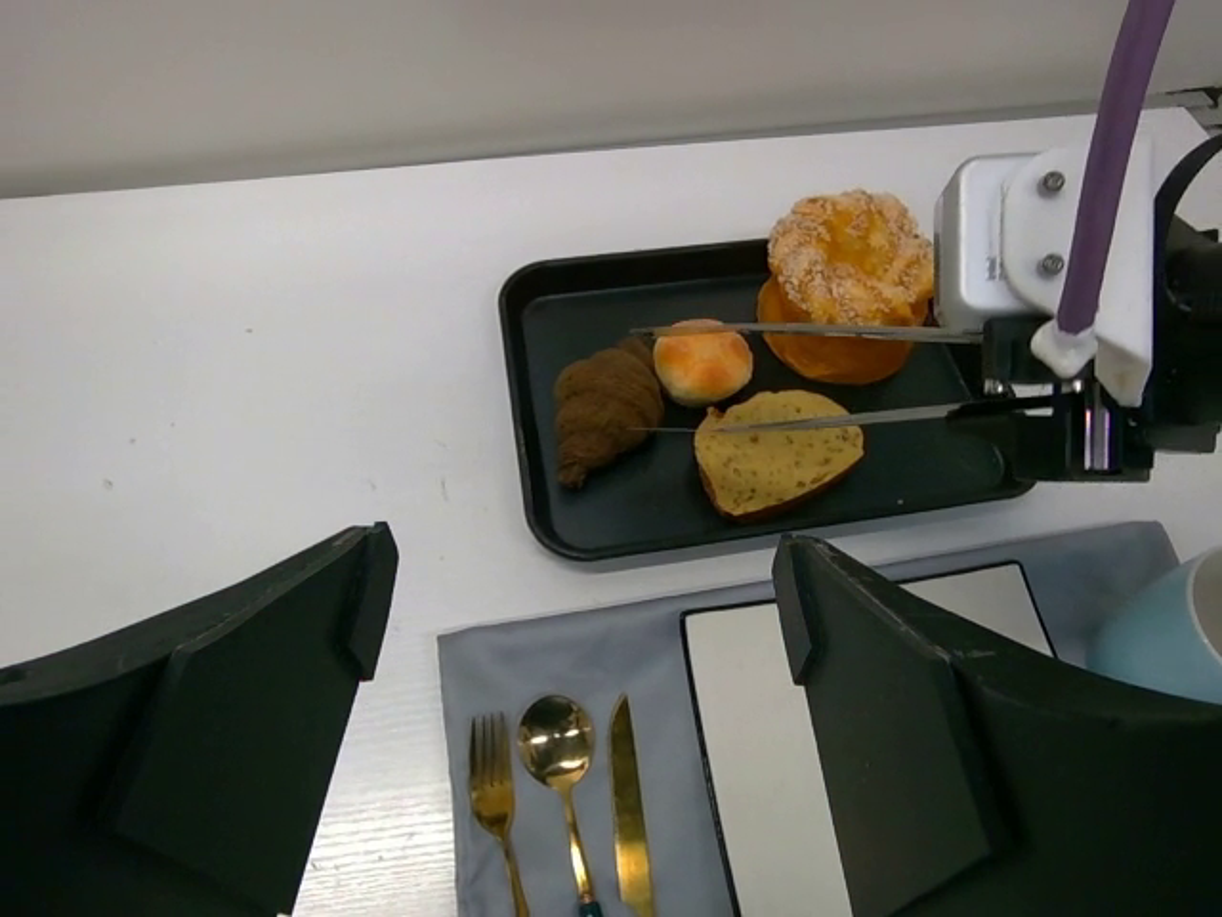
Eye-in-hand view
Which should a helper touch first if told to work through the objects from left to right in this photo, the round orange bun located at x=701, y=367 or the blue cup located at x=1159, y=644? Answer: The round orange bun
After flipping this image so left swaps with right, is the blue cup located at x=1159, y=644 on the right or left? Answer: Left
